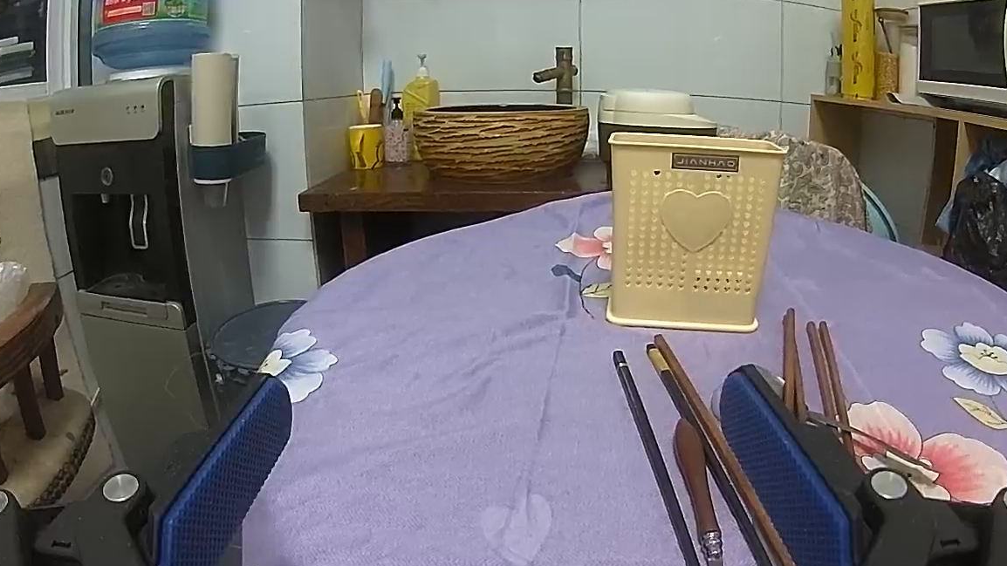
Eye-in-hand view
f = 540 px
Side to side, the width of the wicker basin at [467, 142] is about 5.6in.
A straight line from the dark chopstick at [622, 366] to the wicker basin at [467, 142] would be 28.1in long.
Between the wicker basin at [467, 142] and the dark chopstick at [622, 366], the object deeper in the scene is the wicker basin.
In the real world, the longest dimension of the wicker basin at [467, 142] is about 13.5in.
